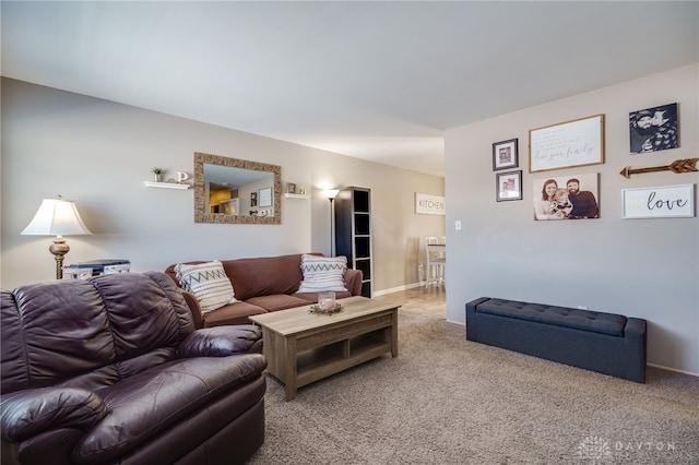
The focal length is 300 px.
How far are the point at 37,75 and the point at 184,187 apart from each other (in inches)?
53.3

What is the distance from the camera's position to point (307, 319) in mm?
2359

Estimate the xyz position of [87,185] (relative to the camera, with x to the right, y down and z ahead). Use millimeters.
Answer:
(-2418, -439, 2762)

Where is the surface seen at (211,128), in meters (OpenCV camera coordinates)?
(-1.63, -1.23, 3.53)

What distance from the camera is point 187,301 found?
2119 millimetres

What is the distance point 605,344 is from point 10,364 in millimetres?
3618

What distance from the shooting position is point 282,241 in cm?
416

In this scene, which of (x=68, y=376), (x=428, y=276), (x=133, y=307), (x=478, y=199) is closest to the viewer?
(x=68, y=376)

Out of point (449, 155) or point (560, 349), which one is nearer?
point (560, 349)

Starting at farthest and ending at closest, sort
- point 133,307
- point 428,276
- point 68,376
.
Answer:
point 428,276 > point 133,307 > point 68,376

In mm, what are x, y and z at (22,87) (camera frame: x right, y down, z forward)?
(-2715, -1201, 2480)

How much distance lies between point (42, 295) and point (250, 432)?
1199 mm

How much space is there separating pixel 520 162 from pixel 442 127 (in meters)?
1.01

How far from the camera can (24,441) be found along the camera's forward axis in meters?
0.92

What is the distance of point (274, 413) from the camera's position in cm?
194

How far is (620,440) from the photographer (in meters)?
1.63

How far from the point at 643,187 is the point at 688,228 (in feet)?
1.44

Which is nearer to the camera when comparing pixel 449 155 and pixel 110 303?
pixel 110 303

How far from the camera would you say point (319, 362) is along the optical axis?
7.77ft

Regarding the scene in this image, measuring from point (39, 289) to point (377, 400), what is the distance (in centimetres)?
198

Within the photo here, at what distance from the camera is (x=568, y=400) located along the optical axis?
2023mm

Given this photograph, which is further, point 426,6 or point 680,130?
point 680,130

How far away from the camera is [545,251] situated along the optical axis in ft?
10.2
